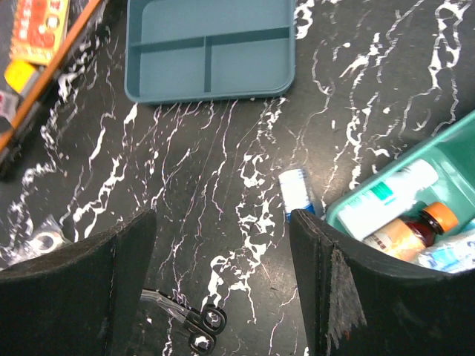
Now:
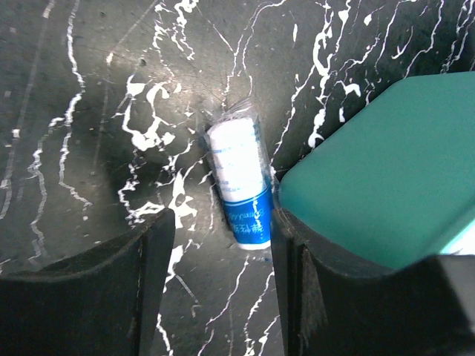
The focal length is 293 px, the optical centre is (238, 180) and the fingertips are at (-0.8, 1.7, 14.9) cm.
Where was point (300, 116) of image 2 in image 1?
[340, 170]
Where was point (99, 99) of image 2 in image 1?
[232, 163]
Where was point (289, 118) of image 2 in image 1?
[333, 171]
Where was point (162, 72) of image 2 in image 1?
[260, 149]
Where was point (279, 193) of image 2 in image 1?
[326, 216]
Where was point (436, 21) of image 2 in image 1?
[452, 102]
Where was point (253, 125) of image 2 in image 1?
[302, 173]
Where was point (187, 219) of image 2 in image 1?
[269, 228]
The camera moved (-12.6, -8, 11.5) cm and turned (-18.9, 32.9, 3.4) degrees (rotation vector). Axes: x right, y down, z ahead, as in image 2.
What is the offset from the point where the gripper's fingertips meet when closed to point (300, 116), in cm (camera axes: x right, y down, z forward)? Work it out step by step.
Match in image 1: (340, 170)
Lens distortion: small
With the camera's turn undone = (340, 170) rotated by (18.9, -32.9, -3.4) degrees = (162, 66)
Disparity in x = 162 - 300 = -138 px
Pixels from centre = 162 - 238 = -76 px
Depth = (focal length * move right - pixels from centre * move ahead) / disparity = (293 * (-12.6) - (-76) * 11.5) / (-138) = (-3691.8 - (-874)) / (-138) = -2817.8 / (-138) = 20.4 cm
Right of the camera = (x - centre x) * depth / focal length = (300 - 238) * 20.4 / 293 = 4.3 cm
Down from the camera = (y - centre y) * depth / focal length = (116 - 180) * 20.4 / 293 = -4.5 cm
Offset = (right, down, depth) - fingertips = (4.3, -4.5, 20.4) - (-0.8, 1.7, 14.9) = (5.1, -6.2, 5.5) cm
Between the fingers? no
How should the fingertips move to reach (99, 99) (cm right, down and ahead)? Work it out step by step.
Match in image 1: (232, 163)
Lens distortion: small
With the camera's turn undone = (232, 163) rotated by (18.9, -32.9, -3.4) degrees = (23, 48)
Disparity in x = 23 - 99 = -76 px
Pixels from centre = 23 - 238 = -215 px
Depth = (focal length * move right - pixels from centre * move ahead) / disparity = (293 * (-12.6) - (-215) * 11.5) / (-76) = (-3691.8 - (-2472.5)) / (-76) = -1219.3 / (-76) = 16.0 cm
Right of the camera = (x - centre x) * depth / focal length = (99 - 238) * 16.0 / 293 = -7.6 cm
Down from the camera = (y - centre y) * depth / focal length = (99 - 180) * 16.0 / 293 = -4.4 cm
Offset = (right, down, depth) - fingertips = (-7.6, -4.4, 16.0) - (-0.8, 1.7, 14.9) = (-6.8, -6.1, 1.1) cm
Between the fingers? no
